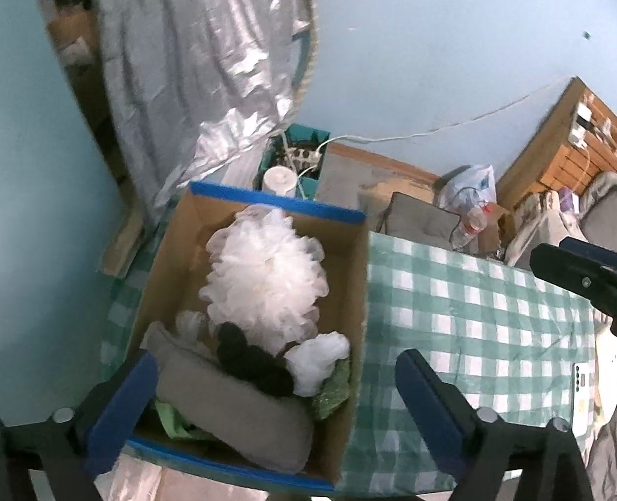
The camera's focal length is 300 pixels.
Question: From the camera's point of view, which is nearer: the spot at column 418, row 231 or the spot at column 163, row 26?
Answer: The spot at column 163, row 26.

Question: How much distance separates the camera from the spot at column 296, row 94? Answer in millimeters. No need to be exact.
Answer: 1143 mm.

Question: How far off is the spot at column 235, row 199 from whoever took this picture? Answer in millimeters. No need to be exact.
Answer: 363 mm.

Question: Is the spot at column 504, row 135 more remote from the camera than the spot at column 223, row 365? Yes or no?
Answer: Yes.

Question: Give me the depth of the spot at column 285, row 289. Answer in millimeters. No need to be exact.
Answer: 308 mm.

